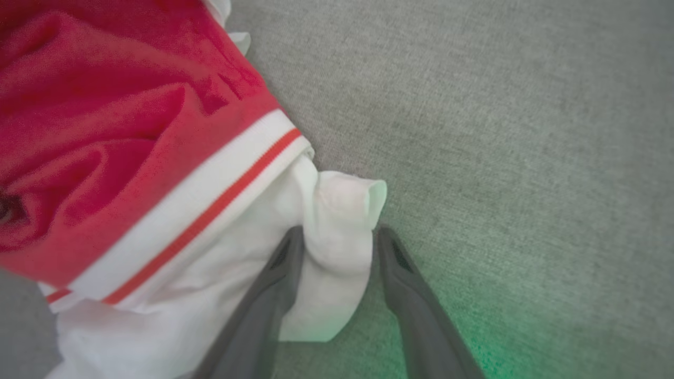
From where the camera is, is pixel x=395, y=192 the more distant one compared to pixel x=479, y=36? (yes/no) no
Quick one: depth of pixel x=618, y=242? roughly 8.7 cm
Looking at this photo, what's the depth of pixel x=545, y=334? roughly 8.1 cm
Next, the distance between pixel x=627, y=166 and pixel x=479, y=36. roughly 8.1 cm
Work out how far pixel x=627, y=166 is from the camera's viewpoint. roughly 9.5 cm
